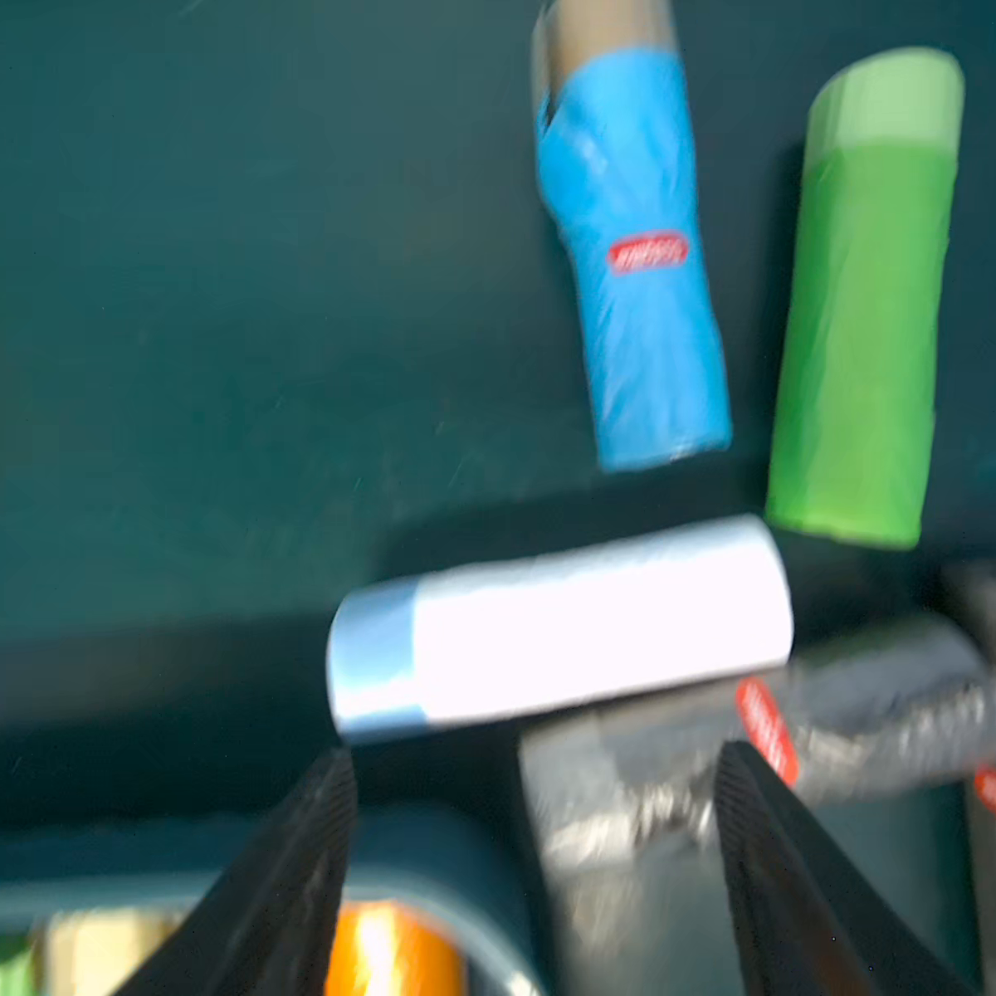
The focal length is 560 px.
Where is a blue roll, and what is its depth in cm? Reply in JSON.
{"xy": [618, 178], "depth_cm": 18.0}
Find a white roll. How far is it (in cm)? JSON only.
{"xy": [485, 641], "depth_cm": 18.0}
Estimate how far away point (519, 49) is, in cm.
23.1
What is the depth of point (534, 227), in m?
0.227
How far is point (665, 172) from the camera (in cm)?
18.0
